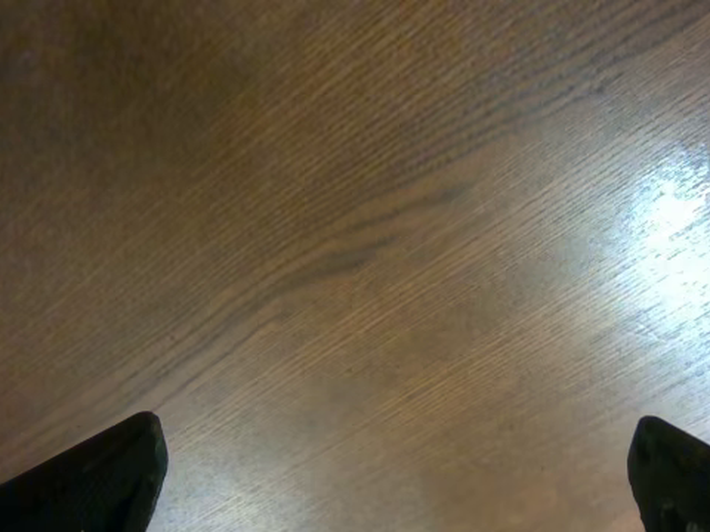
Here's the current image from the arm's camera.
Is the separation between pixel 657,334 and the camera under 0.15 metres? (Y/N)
N
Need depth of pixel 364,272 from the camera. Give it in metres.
The camera is 0.215 metres from pixel 364,272.
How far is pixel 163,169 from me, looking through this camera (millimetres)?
Around 203 millimetres.
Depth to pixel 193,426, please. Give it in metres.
0.251 metres from the camera.
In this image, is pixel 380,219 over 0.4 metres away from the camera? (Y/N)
N
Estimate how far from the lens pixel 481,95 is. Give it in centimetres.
The camera is 18.5 centimetres from pixel 481,95.
